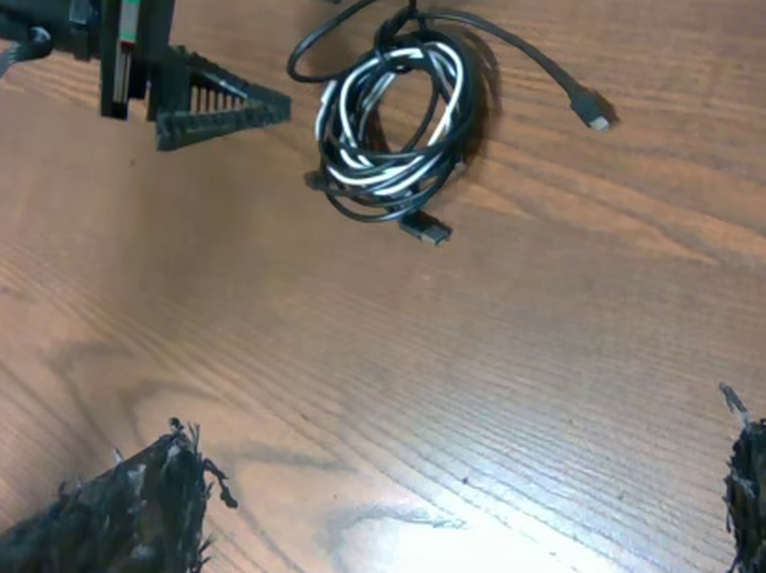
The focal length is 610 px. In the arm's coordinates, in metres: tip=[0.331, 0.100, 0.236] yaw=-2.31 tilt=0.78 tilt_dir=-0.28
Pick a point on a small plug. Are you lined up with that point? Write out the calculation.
Small plug: at (418, 223)
Going straight down, the gripper lands at: (645, 442)
Offset right in the image ~ -0.130 m
Offset up in the image ~ 0.132 m
Image right, in the arm's axes = (cos(yaw), sin(yaw)) = (cos(-2.31), sin(-2.31)) = (-0.674, -0.739)
Image up, in the arm's axes = (-sin(yaw), cos(yaw)) = (0.739, -0.674)
Move = offset right * image right + offset up * image up = -0.130 * (-0.674, -0.739) + 0.132 * (0.739, -0.674) = (0.185, 0.007) m
New position = tip + move = (0.331, 0.100) + (0.185, 0.007) = (0.516, 0.107) m
Distance to move = sqrt(0.185**2 + 0.007**2) = 0.185 m
Lined up (within 0.02 m)? 0.185 >= 0.02, so no
